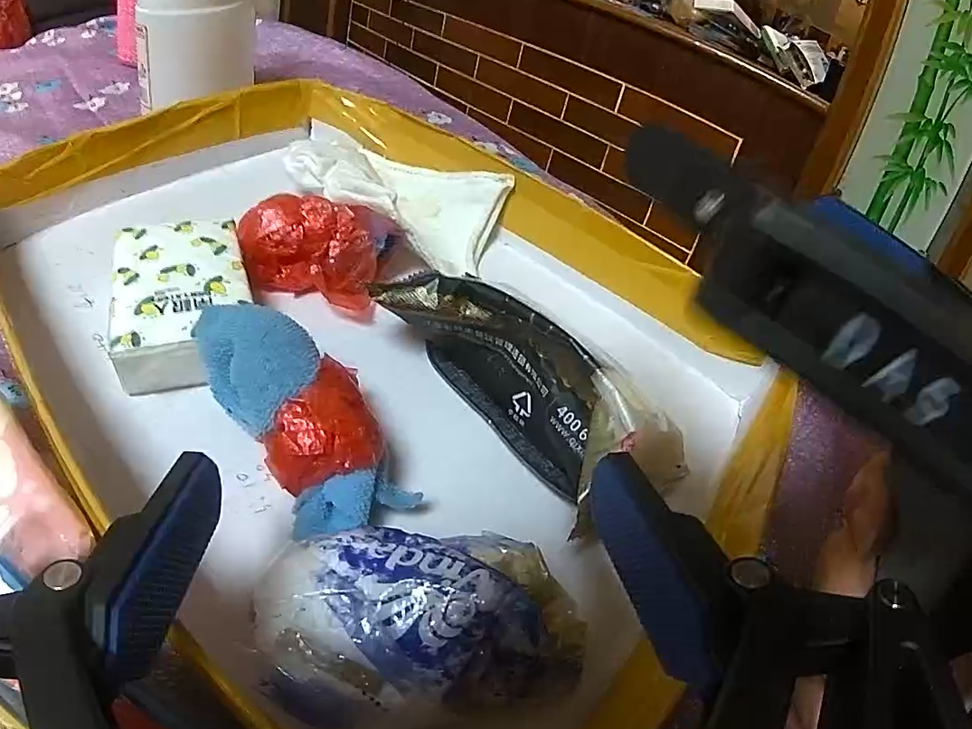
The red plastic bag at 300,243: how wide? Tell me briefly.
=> Just about 1.6 in.
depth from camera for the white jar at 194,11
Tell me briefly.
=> Depth: 11.6 in.
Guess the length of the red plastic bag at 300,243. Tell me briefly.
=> About 2.3 in.
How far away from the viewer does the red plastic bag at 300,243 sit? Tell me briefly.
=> About 8.7 in from the camera.
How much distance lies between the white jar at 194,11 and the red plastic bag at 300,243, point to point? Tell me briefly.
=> Just about 7.8 in.
